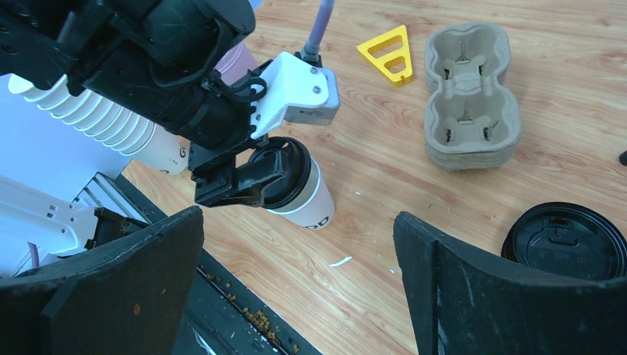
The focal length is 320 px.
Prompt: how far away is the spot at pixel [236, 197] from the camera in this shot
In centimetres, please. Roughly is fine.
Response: 31cm

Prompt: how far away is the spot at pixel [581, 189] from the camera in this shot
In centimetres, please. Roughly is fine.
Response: 38cm

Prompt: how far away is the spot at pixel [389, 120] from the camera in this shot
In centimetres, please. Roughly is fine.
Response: 52cm

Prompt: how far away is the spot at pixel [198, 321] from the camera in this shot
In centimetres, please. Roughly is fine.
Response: 48cm

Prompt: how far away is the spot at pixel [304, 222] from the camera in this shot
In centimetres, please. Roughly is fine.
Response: 43cm

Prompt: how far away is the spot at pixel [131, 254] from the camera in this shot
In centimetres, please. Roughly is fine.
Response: 9cm

